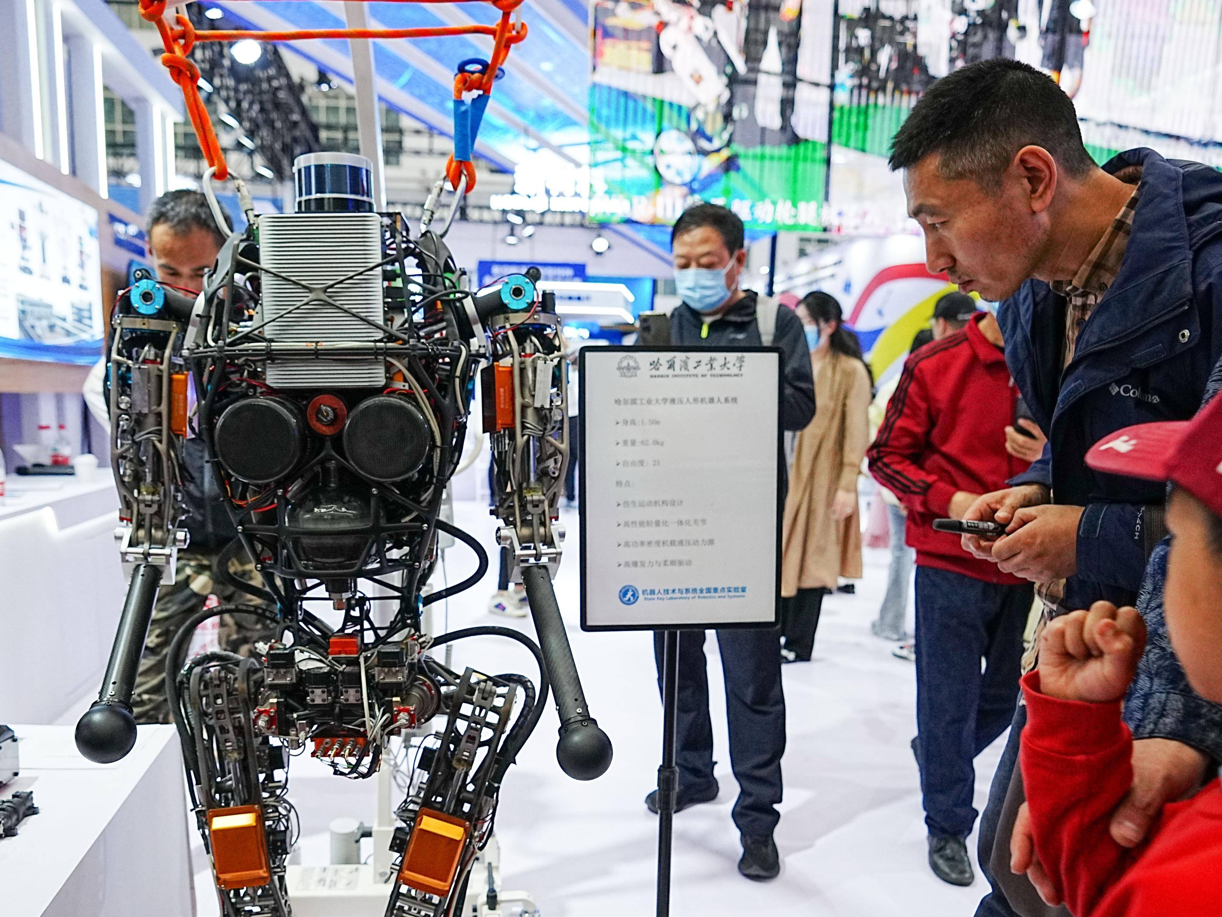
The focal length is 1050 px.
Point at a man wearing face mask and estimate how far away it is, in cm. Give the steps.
Pixel: (736, 647)
Opposite edges: (723, 208), (741, 873)
Apparent size = √((741 − 723)² + (873 − 208)²) = 665 px
Actual size ≈ 157.6 cm
Distance = focal length × actual size / apparent size = 1050 × 157.6 / 665 = 248.8 cm
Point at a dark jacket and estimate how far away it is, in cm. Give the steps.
Pixel: (1143, 347)
Opposite edges: (1066, 600), (1215, 170)
Apparent size = √((1215 − 1066)² + (600 − 170)²) = 455 px
Actual size ≈ 59.2 cm
Distance = focal length × actual size / apparent size = 1050 × 59.2 / 455 = 136.6 cm
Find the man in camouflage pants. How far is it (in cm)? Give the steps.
Pixel: (206, 511)
Opposite edges: (170, 719), (179, 190)
Apparent size = √((179 − 170)² + (719 − 190)²) = 529 px
Actual size ≈ 116.9 cm
Distance = focal length × actual size / apparent size = 1050 × 116.9 / 529 = 232.0 cm
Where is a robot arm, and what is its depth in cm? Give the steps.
Pixel: (537, 484)
Opposite edges: (510, 276), (578, 778)
Apparent size = √((578 − 510)² + (778 − 276)²) = 507 px
Actual size ≈ 74.0 cm
Distance = focal length × actual size / apparent size = 1050 × 74.0 / 507 = 153.3 cm
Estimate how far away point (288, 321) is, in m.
1.425
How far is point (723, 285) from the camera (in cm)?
246.2
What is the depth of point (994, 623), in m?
2.551
